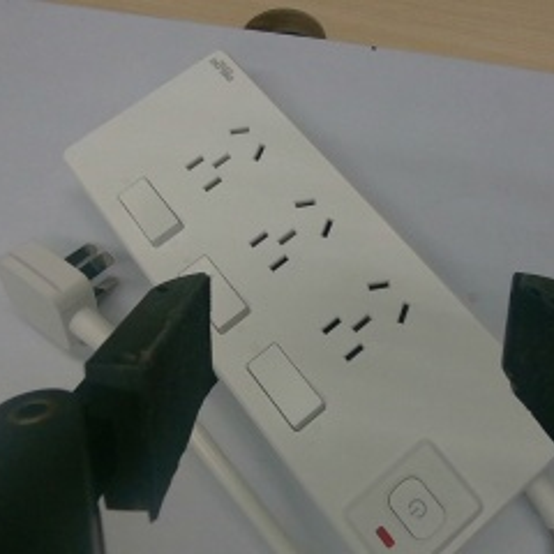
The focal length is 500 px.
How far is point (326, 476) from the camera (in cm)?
16.6
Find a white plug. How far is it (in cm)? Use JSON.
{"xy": [54, 294], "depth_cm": 17.8}
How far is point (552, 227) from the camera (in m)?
0.218
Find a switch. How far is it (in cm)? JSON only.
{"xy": [148, 211], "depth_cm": 19.8}
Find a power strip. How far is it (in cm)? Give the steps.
Pixel: (358, 372)
Endpoints: (159, 90), (480, 525)
Span in the image = √((480 − 159)² + (525 − 90)²) = 541 px
Physical span ≈ 20.9 cm
Depth = focal length × physical span / span in the image = 500 × 20.9 / 541 = 19.3 cm
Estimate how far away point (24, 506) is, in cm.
5.2
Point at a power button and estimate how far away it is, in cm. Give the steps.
Pixel: (414, 504)
Endpoints: (401, 521), (433, 495)
Span in the image = √((433 − 401)² + (521 − 495)²) = 41 px
Physical span ≈ 1.3 cm
Depth = focal length × physical span / span in the image = 500 × 1.3 / 41 = 15.9 cm
